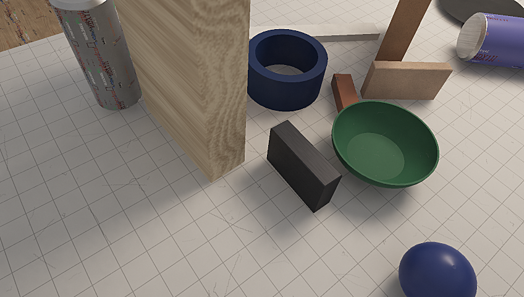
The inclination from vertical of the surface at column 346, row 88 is 90°.
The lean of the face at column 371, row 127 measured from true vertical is 53°.
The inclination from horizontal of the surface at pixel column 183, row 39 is 90°.
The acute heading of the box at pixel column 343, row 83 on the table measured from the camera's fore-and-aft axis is 8°.
